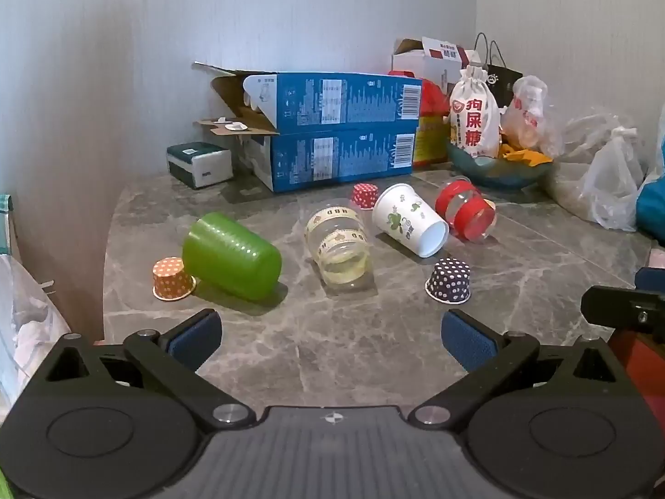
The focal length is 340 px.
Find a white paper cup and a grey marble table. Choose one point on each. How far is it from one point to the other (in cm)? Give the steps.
White paper cup: pixel (409, 219), depth ≈ 38.7 cm
Grey marble table: pixel (377, 344), depth ≈ 27.5 cm
Offset in the image plane ≈ 12.1 cm
Depth offset = 38.7 - 27.5 = 11.2 cm
Total distance = sqrt(offset in the image plane^2 + depth offset^2) = sqrt(12.1^2 + 11.2^2) = 16.5 cm
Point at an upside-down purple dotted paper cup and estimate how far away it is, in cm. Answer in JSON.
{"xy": [449, 280], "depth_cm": 31.8}
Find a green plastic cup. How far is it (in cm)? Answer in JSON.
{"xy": [231, 255], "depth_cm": 30.1}
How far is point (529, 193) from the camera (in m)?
0.62
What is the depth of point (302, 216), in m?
0.50
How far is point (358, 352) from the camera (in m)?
0.27
